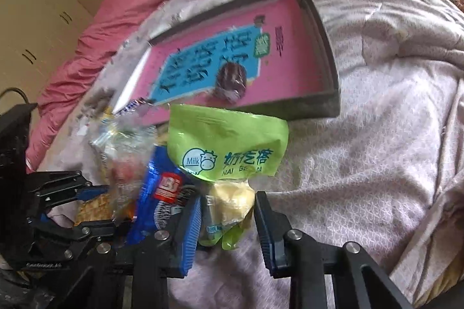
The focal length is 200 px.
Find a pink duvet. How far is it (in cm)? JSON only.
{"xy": [132, 2], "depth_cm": 58.0}
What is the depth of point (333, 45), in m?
0.158
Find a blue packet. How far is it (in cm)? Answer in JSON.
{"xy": [167, 189], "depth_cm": 11.0}
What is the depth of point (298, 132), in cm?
13.1
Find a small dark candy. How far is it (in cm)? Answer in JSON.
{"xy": [232, 76], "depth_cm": 16.2}
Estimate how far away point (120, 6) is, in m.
0.557
